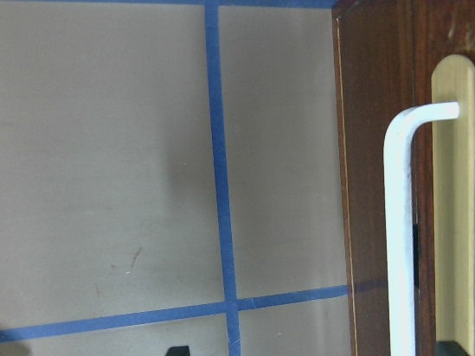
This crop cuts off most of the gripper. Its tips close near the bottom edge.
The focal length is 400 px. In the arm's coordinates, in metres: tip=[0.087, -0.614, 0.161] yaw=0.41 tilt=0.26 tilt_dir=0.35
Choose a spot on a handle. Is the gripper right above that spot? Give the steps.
Handle: at (396, 153)
Where the gripper would land: (241, 254)
Gap right in the image ≈ 0.059 m
Gap up in the image ≈ 0.079 m
Image right, in the arm's axes = (cos(yaw), sin(yaw)) = (cos(0.41), sin(0.41)) = (0.917, 0.399)
Image up, in the arm's axes = (-sin(yaw), cos(yaw)) = (-0.399, 0.917)
Move = gap right · image right + gap up · image up = 0.059 · (0.917, 0.399) + 0.079 · (-0.399, 0.917) = (0.023, 0.096) m
New position = tip + move = (0.087, -0.614) + (0.023, 0.096) = (0.110, -0.518) m
Distance to move = √(0.023² + 0.096²) = 0.099 m
Lined up (within 0.02 m)? 0.099 ≥ 0.02, so no
